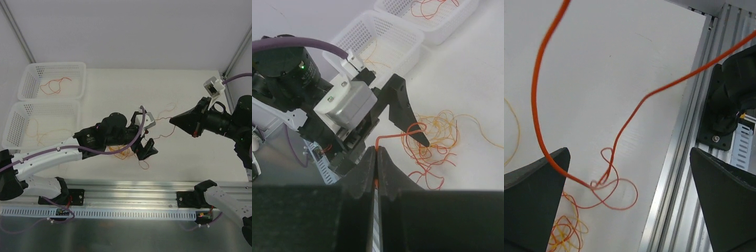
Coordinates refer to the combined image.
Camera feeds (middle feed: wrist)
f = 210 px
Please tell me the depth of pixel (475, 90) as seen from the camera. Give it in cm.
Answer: 58.4 centimetres
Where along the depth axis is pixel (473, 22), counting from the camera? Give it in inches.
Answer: 27.4 inches
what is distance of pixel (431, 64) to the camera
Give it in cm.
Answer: 68.8 centimetres
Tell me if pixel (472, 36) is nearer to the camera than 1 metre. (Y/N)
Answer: Y
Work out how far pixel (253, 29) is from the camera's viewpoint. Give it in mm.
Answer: 675 millimetres
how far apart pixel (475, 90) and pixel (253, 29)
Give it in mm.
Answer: 733 millimetres
